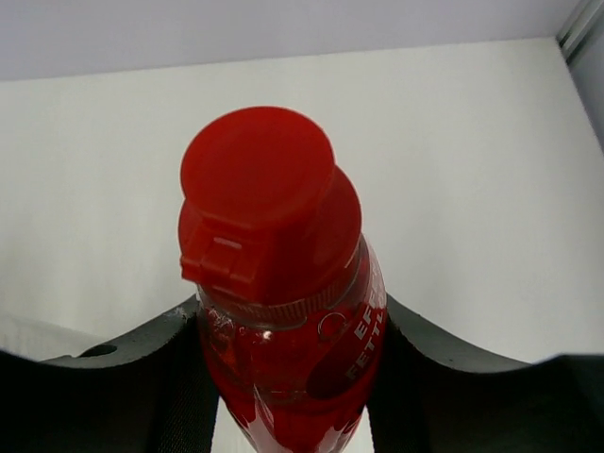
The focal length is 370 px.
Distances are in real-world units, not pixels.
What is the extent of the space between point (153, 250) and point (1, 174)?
0.740 feet

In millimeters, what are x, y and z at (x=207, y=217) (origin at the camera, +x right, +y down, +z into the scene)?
(-17, -2, 65)

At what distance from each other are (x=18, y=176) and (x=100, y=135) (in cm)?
10.5

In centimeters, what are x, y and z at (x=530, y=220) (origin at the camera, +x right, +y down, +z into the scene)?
(23.8, -1.0, 38.0)

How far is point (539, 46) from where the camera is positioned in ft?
1.52

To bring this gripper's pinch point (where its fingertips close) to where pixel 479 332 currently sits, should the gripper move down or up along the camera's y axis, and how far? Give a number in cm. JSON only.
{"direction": "down", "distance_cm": 7.6}

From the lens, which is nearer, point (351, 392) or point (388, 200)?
point (351, 392)

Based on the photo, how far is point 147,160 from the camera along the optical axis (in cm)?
43.0

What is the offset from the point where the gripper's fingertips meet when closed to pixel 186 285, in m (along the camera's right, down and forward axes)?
(-0.113, 0.036, 0.222)

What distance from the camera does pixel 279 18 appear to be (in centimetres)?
43.1

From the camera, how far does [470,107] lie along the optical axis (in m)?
0.44

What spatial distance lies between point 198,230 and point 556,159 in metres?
0.46

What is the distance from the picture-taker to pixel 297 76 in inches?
18.35

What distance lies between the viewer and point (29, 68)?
47.8 cm

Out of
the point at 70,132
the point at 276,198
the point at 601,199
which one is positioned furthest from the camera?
the point at 70,132

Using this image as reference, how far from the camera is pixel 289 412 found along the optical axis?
88 millimetres

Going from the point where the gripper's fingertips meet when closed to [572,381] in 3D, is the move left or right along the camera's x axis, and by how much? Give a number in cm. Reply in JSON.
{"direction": "right", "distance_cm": 3.0}

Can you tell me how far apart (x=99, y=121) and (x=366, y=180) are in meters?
0.34

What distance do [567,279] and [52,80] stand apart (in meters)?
0.66

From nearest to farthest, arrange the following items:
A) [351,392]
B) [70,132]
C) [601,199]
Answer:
1. [351,392]
2. [601,199]
3. [70,132]

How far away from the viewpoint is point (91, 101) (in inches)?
18.48

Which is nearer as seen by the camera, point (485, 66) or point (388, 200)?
point (388, 200)

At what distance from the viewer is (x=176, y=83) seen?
0.47 meters

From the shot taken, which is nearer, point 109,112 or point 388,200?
point 388,200

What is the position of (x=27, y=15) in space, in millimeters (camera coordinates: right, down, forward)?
(-309, -241, 413)

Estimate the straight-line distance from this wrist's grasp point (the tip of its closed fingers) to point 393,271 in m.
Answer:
0.24

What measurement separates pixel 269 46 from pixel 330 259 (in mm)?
466
